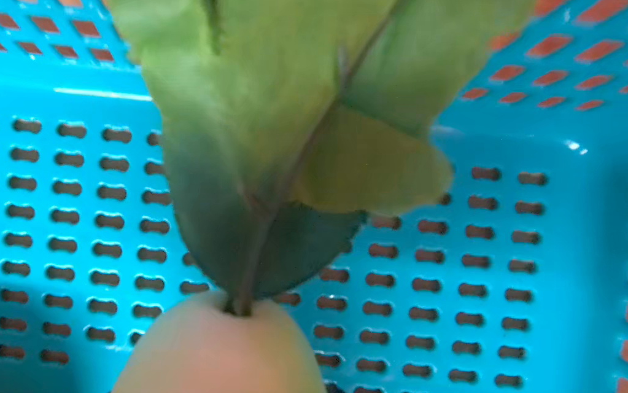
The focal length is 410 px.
Tell me the distance from the viewpoint to point (x=576, y=234). Measure in cm.
Answer: ~15.5 cm.
Say whether point (x=529, y=110) sits closer to the lens than point (x=571, y=42) does.
Answer: No.
What distance separates point (x=396, y=230) from the camera (cm)?
Answer: ~14.6 cm.
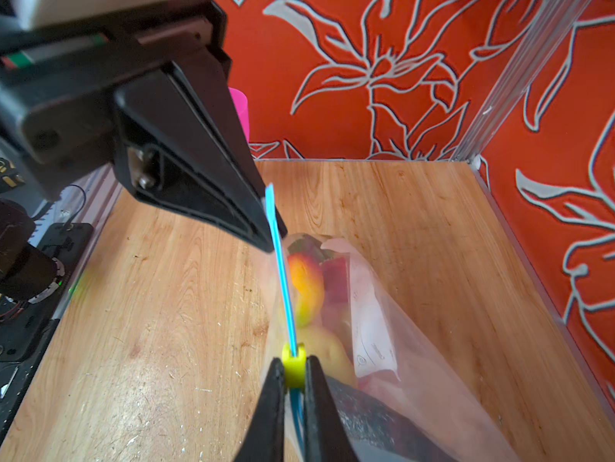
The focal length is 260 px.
Tell me the distance from the viewpoint to point (x=34, y=405). Measure in cm.
Answer: ~29.8 cm.
Say whether point (x=116, y=209) sits closer to the lens than point (x=389, y=174) does.
Answer: Yes.
What distance separates point (x=601, y=347) from the camera (cm)?
Answer: ~37.6 cm.
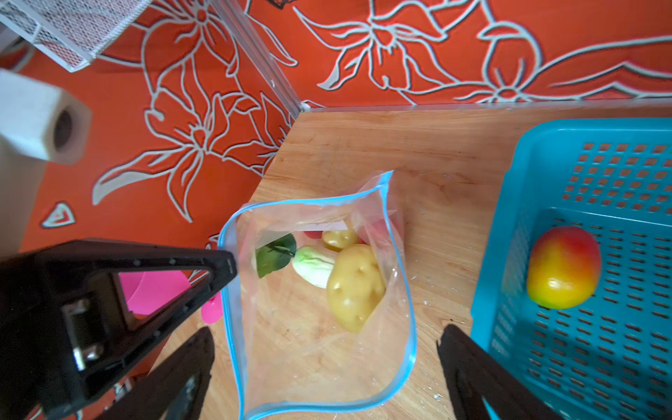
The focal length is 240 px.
Tell me the distance from the viewpoint to point (x=581, y=385). Measure in cm.
Answer: ~21.8 cm.
Say whether point (x=452, y=174) sits closer to the lens than point (x=270, y=123) does.
Answer: Yes.
What distance separates point (x=517, y=256) from the camera (cm)?
Answer: ~23.1 cm.
